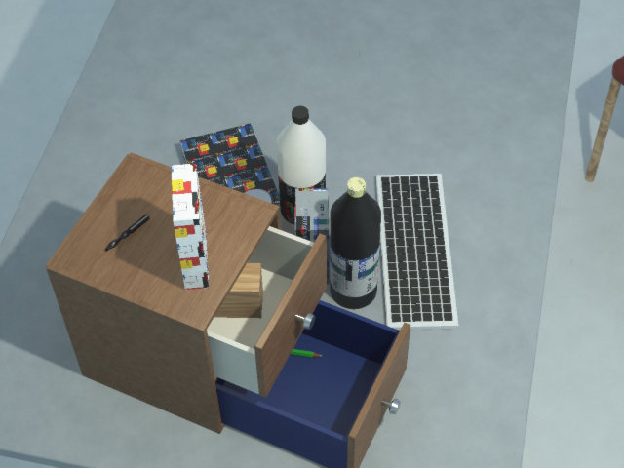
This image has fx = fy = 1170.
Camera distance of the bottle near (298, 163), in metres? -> Approx. 2.08 m.
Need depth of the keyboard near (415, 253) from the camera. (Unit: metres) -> Approx. 2.22 m.
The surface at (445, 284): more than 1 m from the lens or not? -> Yes.
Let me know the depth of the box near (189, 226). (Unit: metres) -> Approx. 1.66 m.
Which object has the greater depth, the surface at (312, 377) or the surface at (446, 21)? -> The surface at (446, 21).
